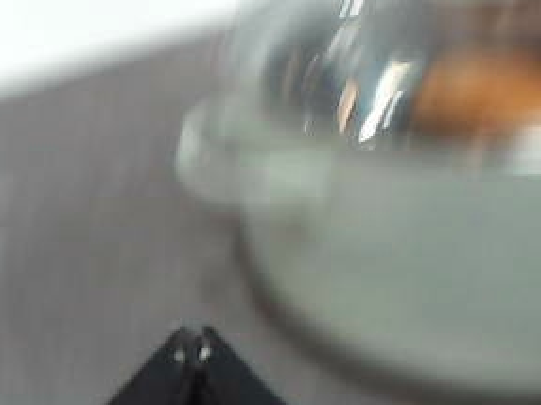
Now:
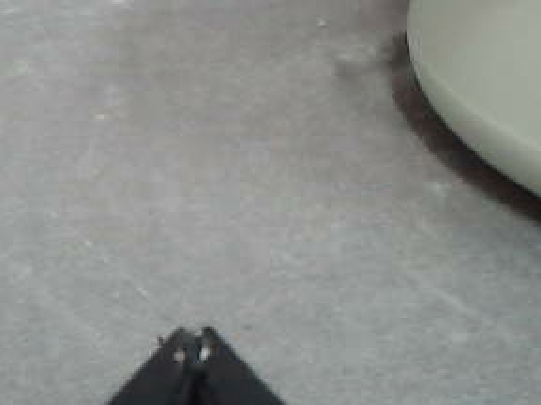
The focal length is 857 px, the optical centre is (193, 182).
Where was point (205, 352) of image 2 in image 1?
on the gripper
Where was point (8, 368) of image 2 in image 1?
out of view
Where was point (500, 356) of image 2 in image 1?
out of view
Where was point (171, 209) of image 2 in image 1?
out of view
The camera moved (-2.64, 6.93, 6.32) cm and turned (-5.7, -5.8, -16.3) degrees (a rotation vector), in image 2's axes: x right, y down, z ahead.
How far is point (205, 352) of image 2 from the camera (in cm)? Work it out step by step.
In image 1: it moves with the camera, so can't triangulate
Depth ≈ 12.0 cm
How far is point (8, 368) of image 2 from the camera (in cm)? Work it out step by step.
In image 1: out of view, so can't triangulate
Depth ≈ 26.0 cm
